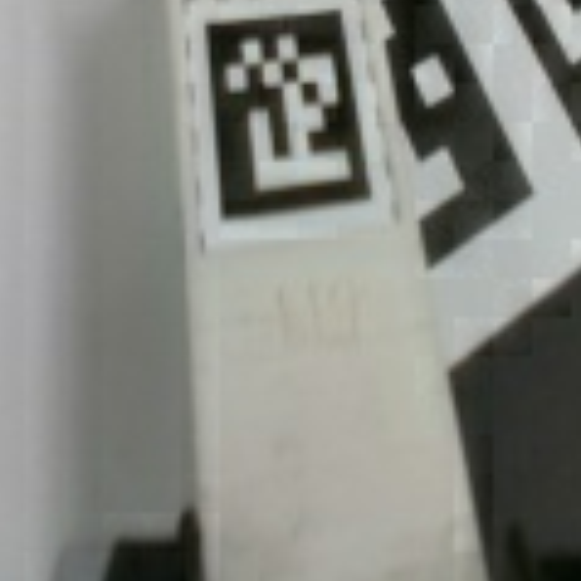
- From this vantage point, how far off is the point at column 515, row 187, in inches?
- 5.6 in
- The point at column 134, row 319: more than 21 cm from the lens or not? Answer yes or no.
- no
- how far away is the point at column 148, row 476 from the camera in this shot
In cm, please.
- 11.7 cm
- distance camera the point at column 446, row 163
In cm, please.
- 14.2 cm
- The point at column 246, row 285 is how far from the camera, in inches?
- 3.6 in
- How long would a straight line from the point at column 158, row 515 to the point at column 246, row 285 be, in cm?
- 3.4 cm
